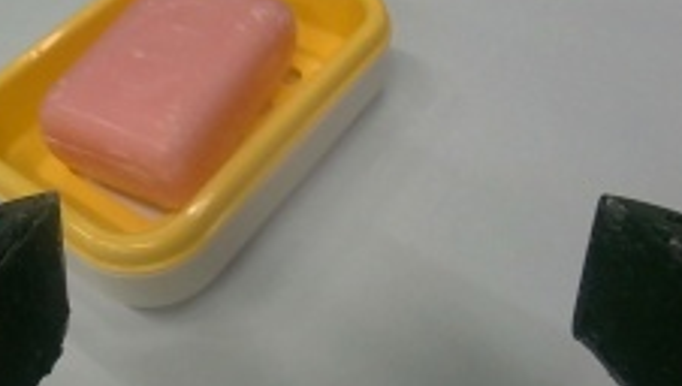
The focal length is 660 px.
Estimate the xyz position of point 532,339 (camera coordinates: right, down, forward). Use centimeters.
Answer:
(5.1, 4.0, 18.6)

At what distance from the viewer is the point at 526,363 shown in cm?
18.2

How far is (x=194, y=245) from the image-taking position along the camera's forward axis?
0.16 meters

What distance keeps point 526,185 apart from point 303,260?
0.08 meters

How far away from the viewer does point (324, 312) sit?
18.9cm

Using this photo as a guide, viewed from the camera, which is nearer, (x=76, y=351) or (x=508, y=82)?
(x=76, y=351)

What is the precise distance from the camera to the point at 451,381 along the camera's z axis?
7.01 inches

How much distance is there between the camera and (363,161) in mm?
223

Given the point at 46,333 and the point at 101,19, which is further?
the point at 101,19

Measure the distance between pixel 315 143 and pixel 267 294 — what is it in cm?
4.7

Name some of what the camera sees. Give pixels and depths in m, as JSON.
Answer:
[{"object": "soap bar", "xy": [167, 85], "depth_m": 0.183}]

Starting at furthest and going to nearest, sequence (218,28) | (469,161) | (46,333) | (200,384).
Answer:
(469,161)
(218,28)
(200,384)
(46,333)

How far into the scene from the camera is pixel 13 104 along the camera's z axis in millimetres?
197

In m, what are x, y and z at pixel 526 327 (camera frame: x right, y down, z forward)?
(0.050, 0.037, 0.188)

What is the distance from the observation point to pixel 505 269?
0.20 metres

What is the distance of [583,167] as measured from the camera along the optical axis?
8.81 inches

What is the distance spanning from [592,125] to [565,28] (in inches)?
1.99

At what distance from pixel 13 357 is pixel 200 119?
0.12m
